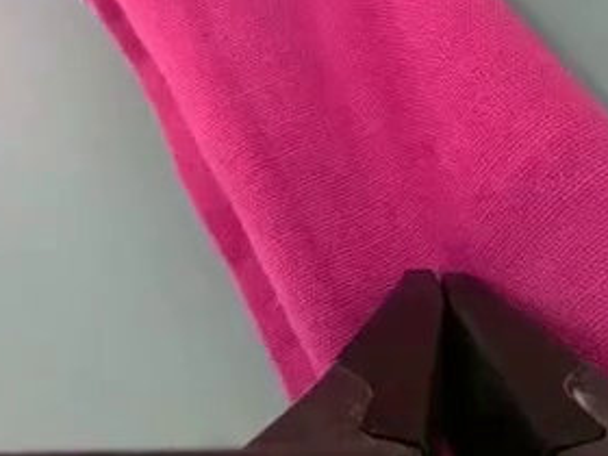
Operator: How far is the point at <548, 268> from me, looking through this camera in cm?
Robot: 10.6
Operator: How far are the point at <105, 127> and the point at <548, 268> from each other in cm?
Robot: 11.7
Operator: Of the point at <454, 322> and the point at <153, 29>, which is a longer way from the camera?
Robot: point at <153, 29>
